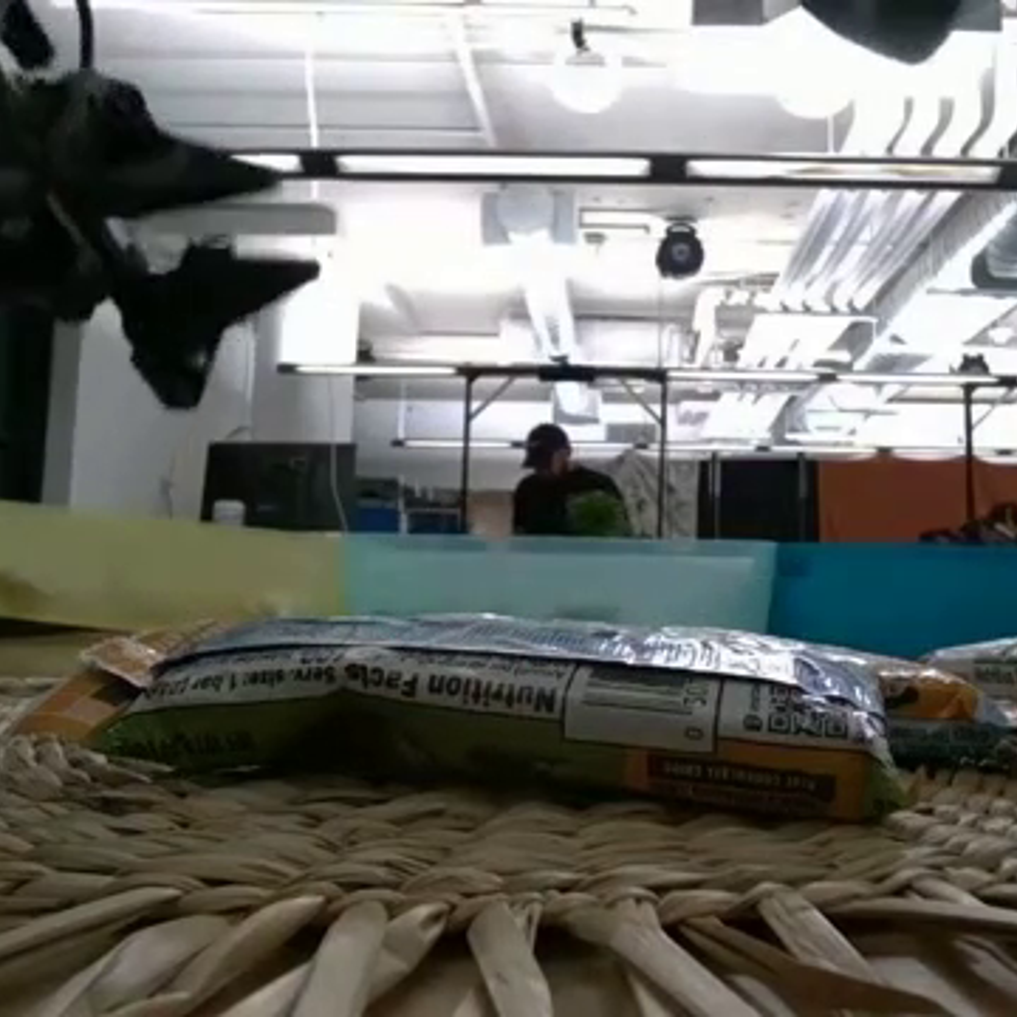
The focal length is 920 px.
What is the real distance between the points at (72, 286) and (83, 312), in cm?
1.2
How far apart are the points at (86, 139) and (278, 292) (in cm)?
8.8
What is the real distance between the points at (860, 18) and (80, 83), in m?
0.297
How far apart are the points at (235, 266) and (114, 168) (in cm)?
6.7
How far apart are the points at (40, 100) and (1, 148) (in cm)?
3.5
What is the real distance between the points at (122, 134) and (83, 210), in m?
0.037
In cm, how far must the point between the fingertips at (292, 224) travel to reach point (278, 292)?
3.4
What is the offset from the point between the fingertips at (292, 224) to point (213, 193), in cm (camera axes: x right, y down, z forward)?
-2.0, -0.3, -2.9
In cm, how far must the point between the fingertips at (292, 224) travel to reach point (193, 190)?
4.2
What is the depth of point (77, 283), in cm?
39.7
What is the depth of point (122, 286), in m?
0.409
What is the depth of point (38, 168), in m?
0.324
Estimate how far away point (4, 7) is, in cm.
31.8
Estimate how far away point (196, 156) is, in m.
0.356
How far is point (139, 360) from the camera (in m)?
0.423
